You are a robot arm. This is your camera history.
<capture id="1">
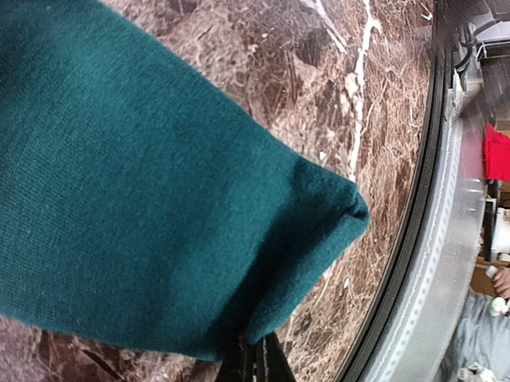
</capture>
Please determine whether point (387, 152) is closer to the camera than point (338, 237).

No.

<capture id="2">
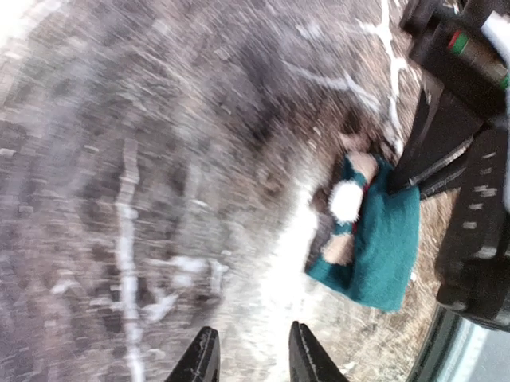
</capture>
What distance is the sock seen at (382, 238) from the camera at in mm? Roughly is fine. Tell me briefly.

It's about 126mm away.

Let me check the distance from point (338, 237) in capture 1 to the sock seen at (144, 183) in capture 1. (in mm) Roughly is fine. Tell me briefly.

73mm or so.

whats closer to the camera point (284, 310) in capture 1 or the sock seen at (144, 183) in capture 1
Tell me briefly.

The sock seen at (144, 183) in capture 1.

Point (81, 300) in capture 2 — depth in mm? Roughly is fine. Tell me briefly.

Somewhere near 117mm.

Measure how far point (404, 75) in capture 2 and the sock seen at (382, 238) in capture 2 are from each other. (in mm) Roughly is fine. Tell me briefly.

That's roughly 133mm.

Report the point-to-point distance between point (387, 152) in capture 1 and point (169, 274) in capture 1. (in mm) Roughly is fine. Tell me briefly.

That's roughly 139mm.

